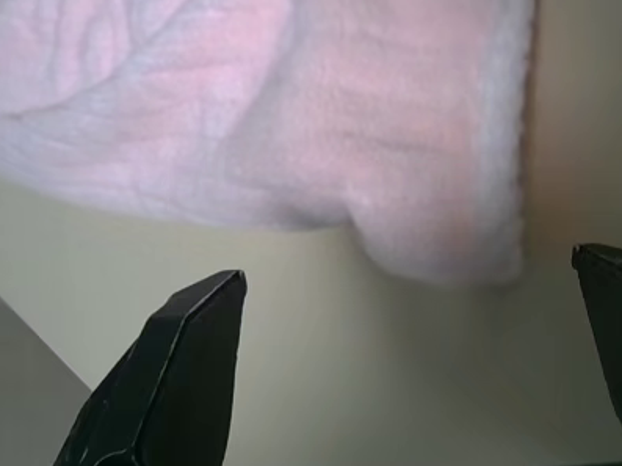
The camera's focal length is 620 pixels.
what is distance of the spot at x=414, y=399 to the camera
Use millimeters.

162 mm

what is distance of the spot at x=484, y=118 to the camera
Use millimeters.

148 mm

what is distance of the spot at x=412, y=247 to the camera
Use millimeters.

161 mm

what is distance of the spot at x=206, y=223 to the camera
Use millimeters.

225 mm

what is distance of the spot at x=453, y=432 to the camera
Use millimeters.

154 mm

